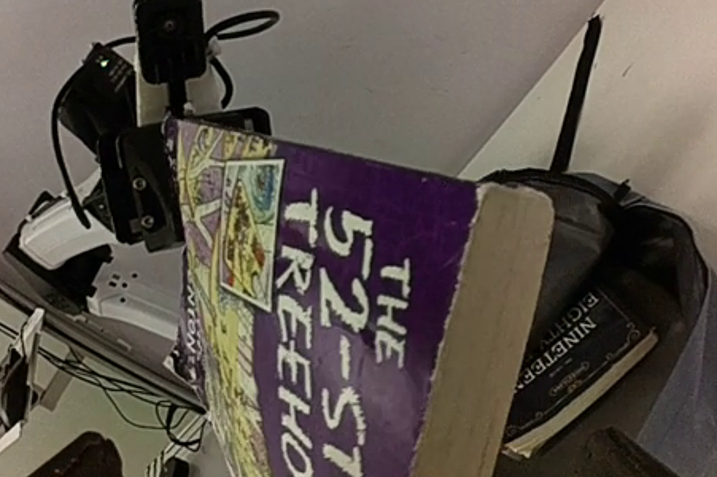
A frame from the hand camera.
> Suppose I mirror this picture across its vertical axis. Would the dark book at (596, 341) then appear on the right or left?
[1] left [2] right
1
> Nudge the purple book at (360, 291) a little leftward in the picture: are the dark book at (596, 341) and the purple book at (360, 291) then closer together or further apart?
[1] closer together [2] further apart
2
